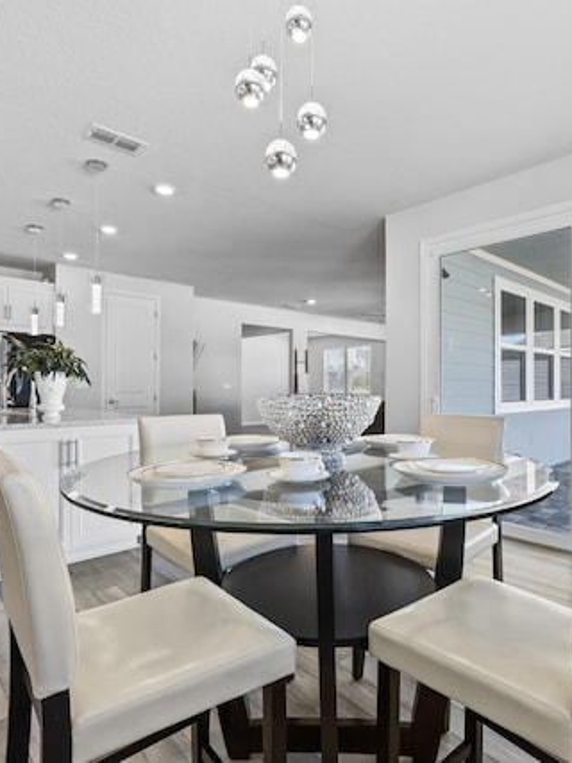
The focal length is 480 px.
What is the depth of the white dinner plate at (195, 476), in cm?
143.2
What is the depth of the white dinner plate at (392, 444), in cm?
222.9
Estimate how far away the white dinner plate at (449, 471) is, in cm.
143.7
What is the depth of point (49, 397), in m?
3.043
